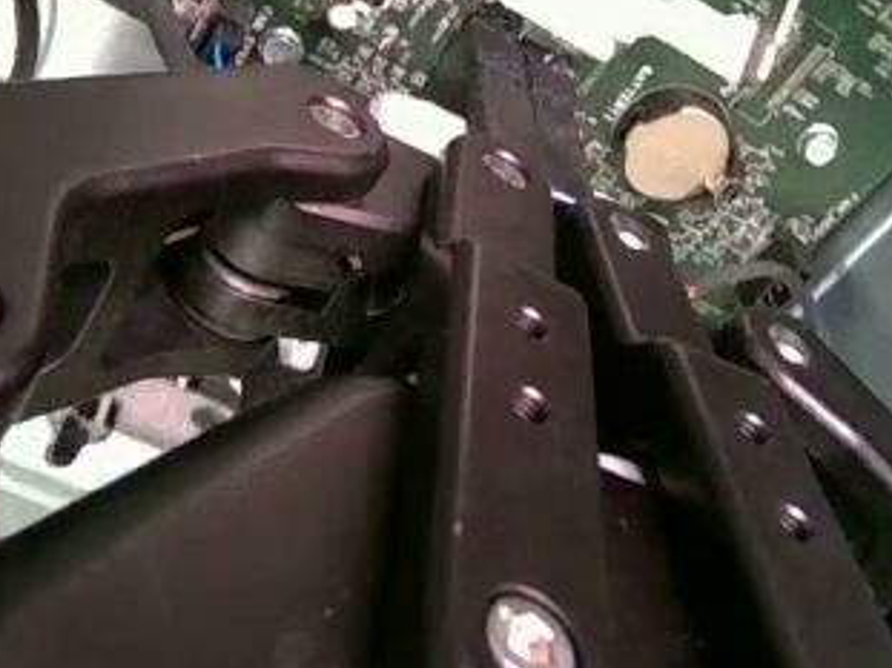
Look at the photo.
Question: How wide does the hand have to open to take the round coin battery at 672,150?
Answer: 2.1 cm

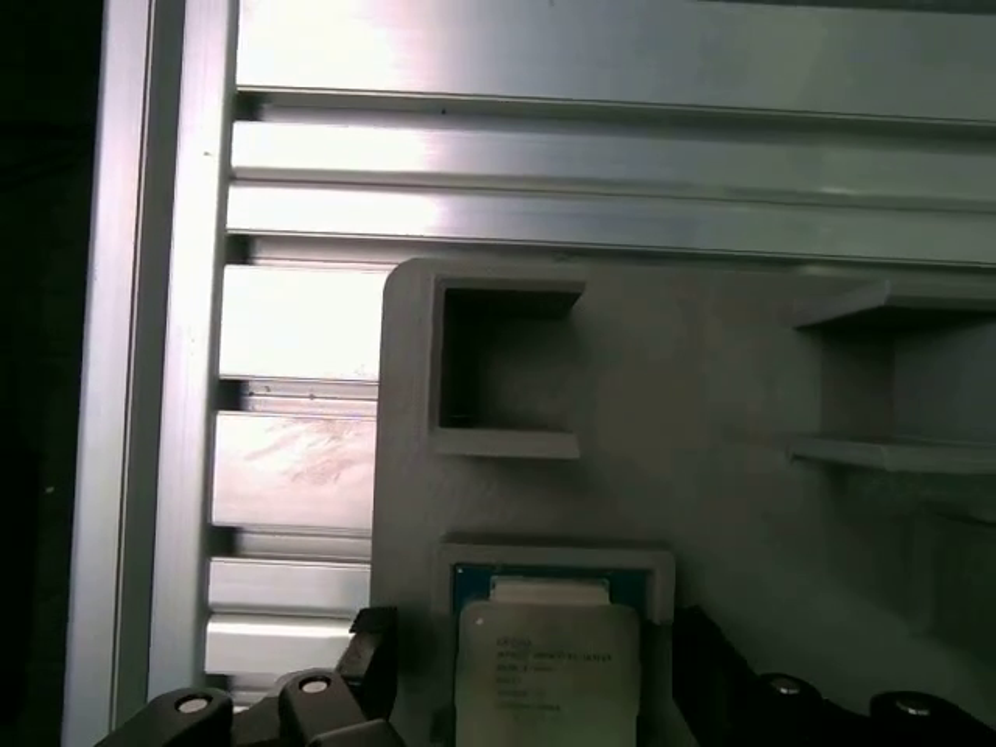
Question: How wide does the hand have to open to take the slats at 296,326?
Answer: 3.0 cm

